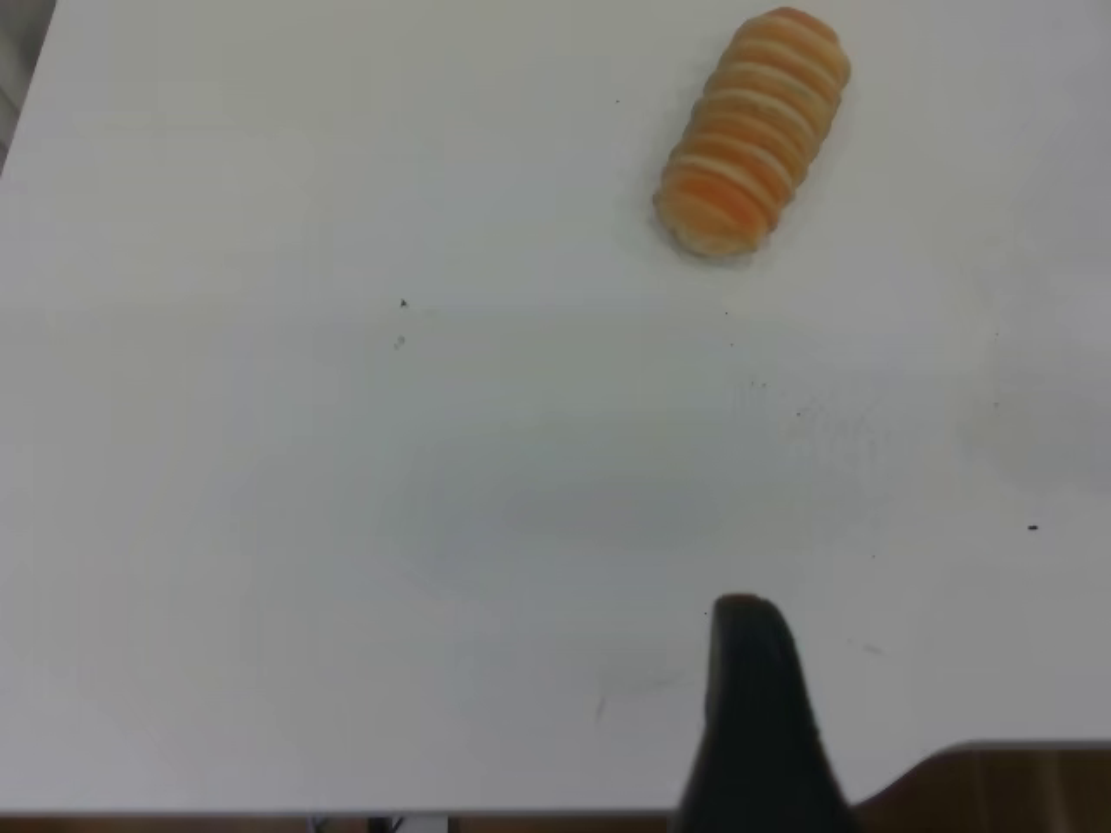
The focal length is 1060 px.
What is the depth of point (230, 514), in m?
0.462
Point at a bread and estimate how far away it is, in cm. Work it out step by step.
Pixel: (761, 117)
Opposite edges: (695, 106), (810, 163)
Size in pixels = sqrt((810 - 695)^2 + (163 - 106)^2) = 128 px
Real size ≈ 6.3 cm
Distance from the camera = focal length * real size / size in pixels = 1060 * 6.3 / 128 = 52.2 cm
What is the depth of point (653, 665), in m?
0.430
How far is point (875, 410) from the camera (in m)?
0.480
